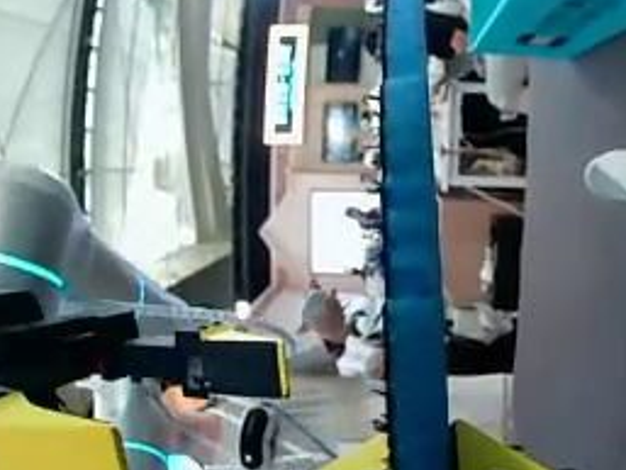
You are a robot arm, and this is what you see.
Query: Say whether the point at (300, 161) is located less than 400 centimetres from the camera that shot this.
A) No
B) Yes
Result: A
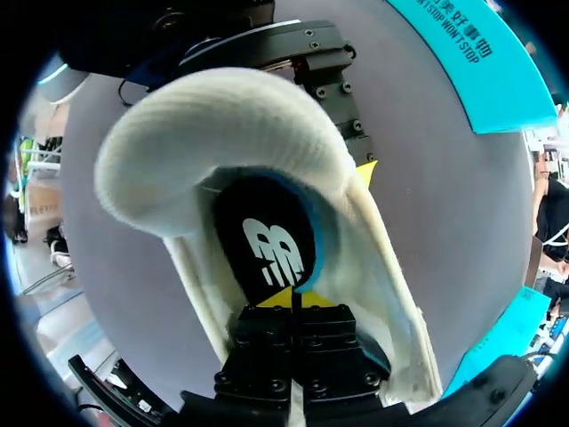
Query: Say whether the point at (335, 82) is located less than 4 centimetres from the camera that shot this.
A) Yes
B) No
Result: B
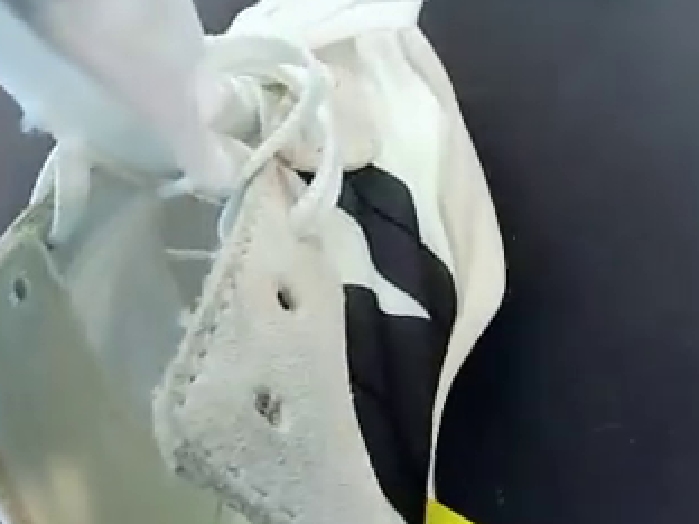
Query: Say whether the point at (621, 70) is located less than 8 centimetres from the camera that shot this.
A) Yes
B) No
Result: B
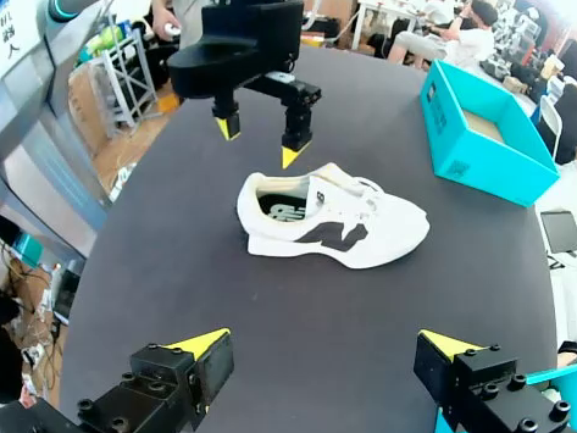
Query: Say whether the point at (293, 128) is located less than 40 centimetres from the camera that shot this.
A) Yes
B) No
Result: A
